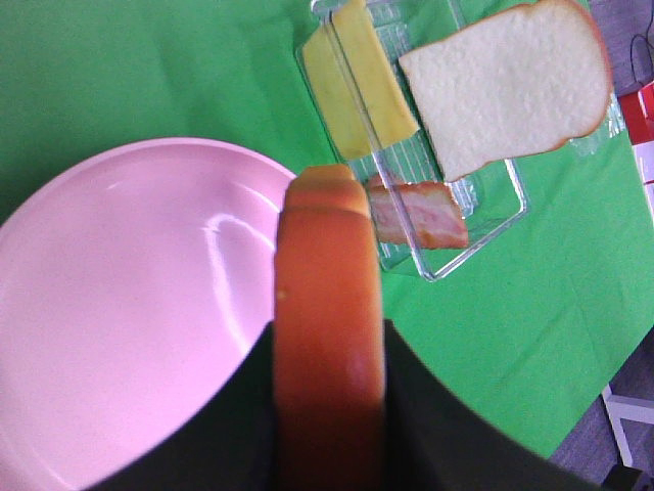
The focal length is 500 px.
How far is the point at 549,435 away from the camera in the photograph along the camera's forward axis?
1.520 ft

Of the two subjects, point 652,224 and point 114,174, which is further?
point 652,224

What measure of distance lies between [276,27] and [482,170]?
0.713ft

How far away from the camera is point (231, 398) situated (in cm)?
8.3

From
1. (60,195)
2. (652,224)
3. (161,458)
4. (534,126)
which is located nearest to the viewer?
(161,458)

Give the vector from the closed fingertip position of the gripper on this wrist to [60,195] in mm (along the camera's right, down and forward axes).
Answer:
(-119, -44, 108)

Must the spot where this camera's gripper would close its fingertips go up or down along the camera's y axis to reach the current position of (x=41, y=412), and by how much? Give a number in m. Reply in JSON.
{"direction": "down", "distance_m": 0.053}

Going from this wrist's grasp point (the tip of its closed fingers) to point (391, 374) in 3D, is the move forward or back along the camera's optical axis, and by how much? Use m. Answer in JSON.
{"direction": "back", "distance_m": 0.029}

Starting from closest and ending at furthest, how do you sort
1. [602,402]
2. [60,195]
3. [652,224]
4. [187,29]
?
[60,195] → [187,29] → [652,224] → [602,402]

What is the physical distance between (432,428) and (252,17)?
31.3 centimetres

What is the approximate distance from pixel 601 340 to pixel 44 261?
52.7cm

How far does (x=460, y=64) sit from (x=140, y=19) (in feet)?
0.724

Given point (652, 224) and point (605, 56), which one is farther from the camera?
point (652, 224)

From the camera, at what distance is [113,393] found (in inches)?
9.67

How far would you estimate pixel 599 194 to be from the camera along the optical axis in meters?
0.569

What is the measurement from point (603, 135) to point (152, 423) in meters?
0.560

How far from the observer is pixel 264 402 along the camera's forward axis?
0.083 meters

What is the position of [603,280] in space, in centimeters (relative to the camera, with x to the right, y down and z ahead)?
(30.2, 6.2, 55.2)

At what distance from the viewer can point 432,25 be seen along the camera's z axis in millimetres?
412

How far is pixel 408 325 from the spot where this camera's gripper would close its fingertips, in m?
0.267

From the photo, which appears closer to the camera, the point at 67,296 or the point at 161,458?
the point at 161,458

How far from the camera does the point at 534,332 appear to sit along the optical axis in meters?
0.468

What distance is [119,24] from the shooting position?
282 millimetres

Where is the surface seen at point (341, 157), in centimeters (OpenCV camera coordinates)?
(1.2, -4.7, 35.5)

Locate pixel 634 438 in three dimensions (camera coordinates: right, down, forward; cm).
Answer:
(128.7, 89.6, 211.6)

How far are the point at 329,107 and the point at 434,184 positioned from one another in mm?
96

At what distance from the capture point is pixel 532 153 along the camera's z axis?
0.366m
